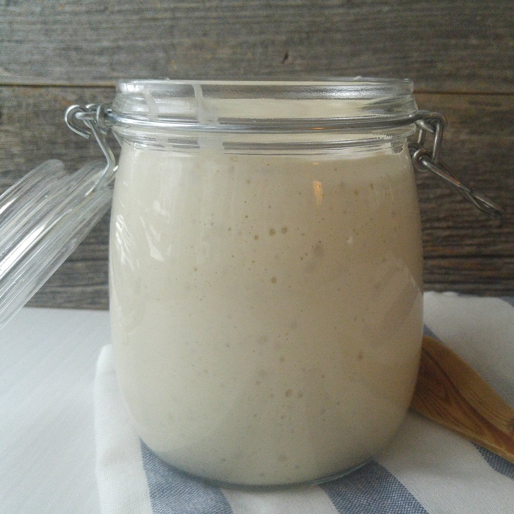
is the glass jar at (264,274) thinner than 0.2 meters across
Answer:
yep
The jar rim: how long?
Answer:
0.100 meters
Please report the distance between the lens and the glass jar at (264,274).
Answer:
0.276 meters
